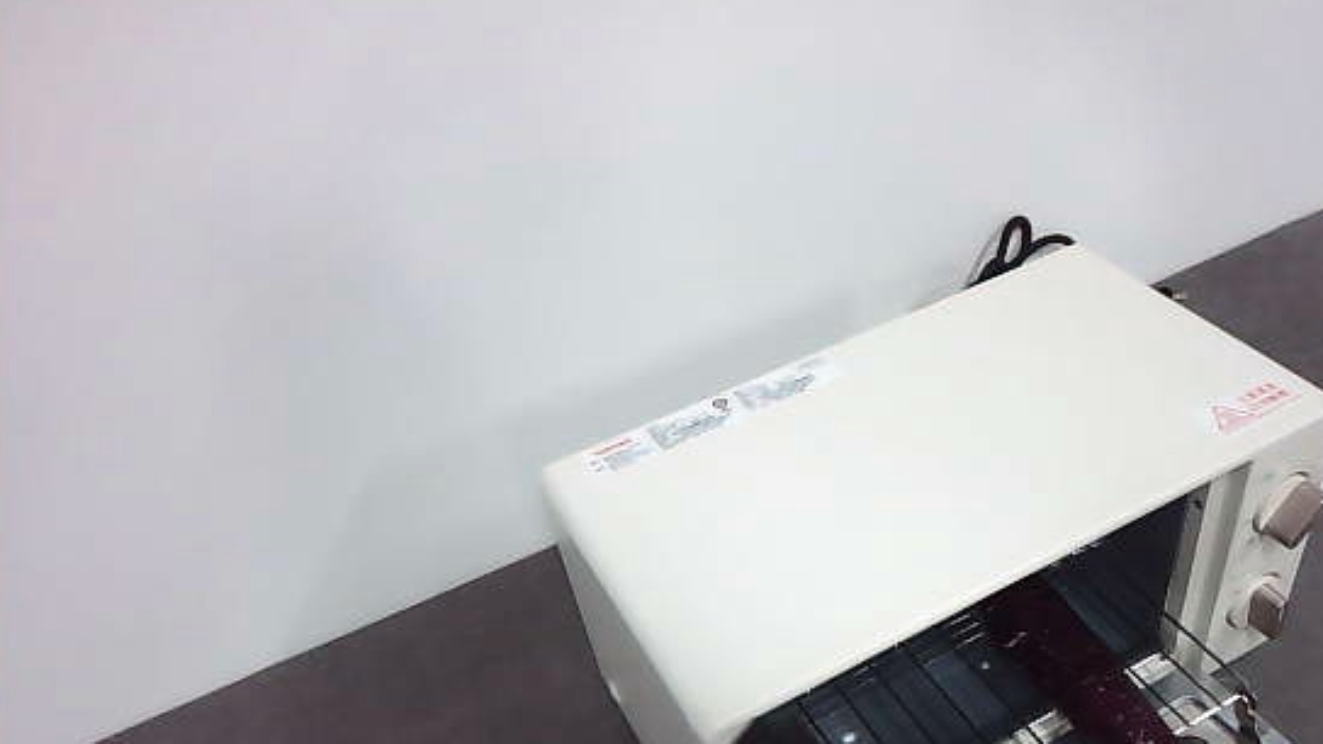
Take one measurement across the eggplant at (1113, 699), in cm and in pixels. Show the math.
Actual size ≈ 3.7 cm
Edge pixels: (1079, 732), (1133, 682)
Size in the image = √((1133 - 1079)² + (732 - 682)²) = 74 px
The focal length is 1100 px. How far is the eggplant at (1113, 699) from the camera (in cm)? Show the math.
Distance from the camera = focal length × actual size / size in the image = 1100 × 3.7 / 74 = 55.0 cm
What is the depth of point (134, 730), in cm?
76.4
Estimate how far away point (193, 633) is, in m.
0.750
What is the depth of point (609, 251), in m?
0.727
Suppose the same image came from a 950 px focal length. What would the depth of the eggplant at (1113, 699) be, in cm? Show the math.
Distance from the camera = focal length × actual size / size in the image = 950 × 3.7 / 74 = 47.5 cm
